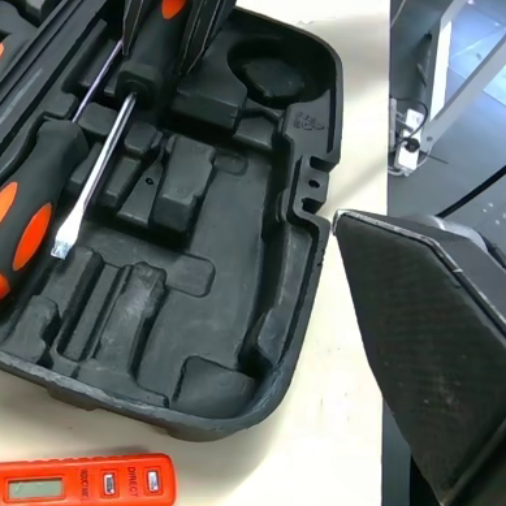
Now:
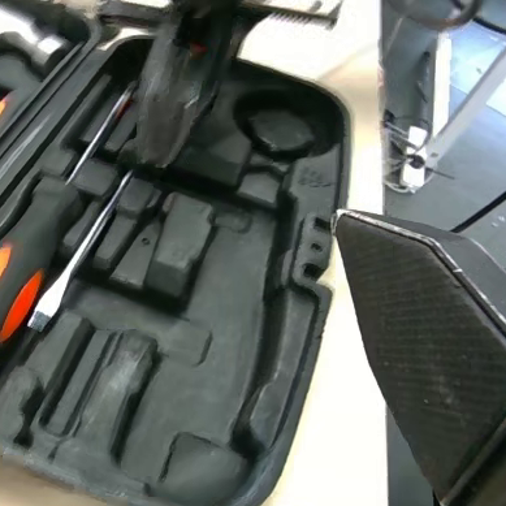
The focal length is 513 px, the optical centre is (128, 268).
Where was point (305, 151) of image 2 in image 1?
[297, 97]
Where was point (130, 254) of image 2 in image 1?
[136, 192]
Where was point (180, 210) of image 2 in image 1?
[182, 151]
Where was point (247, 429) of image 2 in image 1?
[255, 349]
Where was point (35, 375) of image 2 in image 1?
[53, 303]
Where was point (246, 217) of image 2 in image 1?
[242, 161]
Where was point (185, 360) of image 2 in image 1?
[191, 292]
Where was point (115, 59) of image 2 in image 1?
[109, 5]
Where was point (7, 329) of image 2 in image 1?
[20, 258]
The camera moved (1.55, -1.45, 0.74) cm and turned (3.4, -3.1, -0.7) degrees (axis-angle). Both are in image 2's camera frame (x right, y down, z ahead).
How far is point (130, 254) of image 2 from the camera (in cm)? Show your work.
Same point in image 1: (136, 192)
Lens distortion: small
Without the rotation = (136, 192) rotated by (-3.4, 3.1, 0.7) degrees = (164, 223)
Disparity in x = 164 − 130 = 34 px
Pixels from centre = 164 − 128 = 36 px
Depth = (focal length × move right − pixels from centre × move ahead) / disparity = (513 × 1.55 − 36 × 0.74) / 34 = (795.15 − 26.64) / 34 = 768.51 / 34 = 22.6 cm
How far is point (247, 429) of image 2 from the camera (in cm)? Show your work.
Same point in image 1: (255, 349)
Lens distortion: small
Without the rotation = (255, 349) rotated by (-3.4, 3.1, 0.7) degrees = (285, 384)
Disparity in y = 384 − 429 = -45 px
Pixels from centre = 384 − 268 = 116 px
Depth = (focal length × move down − pixels from centre × move ahead) / disparity = (513 × (-1.45) − 116 × 0.74) / (-45) = (-743.85 − 85.84) / (-45) = -829.69 / (-45) = 18.4 cm
